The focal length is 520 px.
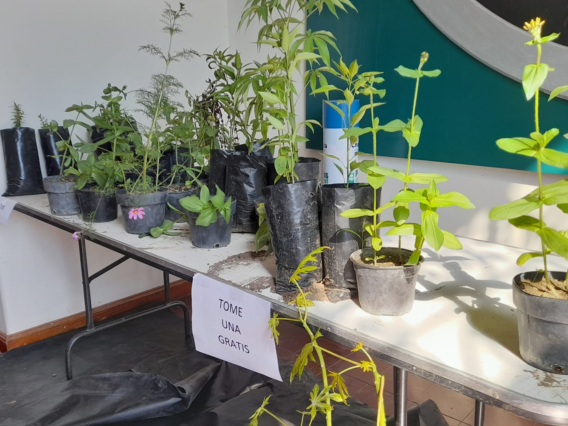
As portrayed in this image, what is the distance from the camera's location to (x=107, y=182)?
1.83 metres

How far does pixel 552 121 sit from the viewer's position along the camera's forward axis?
6.30ft

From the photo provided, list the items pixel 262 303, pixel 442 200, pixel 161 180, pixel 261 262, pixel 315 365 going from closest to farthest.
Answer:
pixel 442 200
pixel 262 303
pixel 261 262
pixel 161 180
pixel 315 365

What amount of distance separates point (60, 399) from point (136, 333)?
669mm

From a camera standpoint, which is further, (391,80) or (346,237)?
(391,80)

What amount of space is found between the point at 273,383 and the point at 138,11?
203 cm

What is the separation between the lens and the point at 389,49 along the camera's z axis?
232cm

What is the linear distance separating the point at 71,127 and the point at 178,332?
3.95ft

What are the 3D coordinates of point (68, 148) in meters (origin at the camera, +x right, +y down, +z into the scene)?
(-0.91, -0.27, 2.17)

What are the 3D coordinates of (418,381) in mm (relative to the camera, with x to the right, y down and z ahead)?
(593, 742, 2262)

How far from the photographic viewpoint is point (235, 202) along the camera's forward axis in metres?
1.58

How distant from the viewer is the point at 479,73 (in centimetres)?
206

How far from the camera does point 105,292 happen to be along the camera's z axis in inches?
115

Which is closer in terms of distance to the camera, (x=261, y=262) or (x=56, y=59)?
(x=261, y=262)

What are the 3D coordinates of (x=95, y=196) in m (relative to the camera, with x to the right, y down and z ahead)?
(-0.67, -0.06, 1.83)

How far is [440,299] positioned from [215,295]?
1.70 feet

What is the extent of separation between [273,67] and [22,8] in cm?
163

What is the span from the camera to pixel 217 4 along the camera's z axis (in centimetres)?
309

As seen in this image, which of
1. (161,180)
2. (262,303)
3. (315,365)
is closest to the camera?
(262,303)

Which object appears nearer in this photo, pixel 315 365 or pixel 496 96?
pixel 496 96

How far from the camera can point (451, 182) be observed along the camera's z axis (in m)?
2.26

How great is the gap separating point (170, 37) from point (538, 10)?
1.83 meters

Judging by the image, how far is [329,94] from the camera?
2.61m
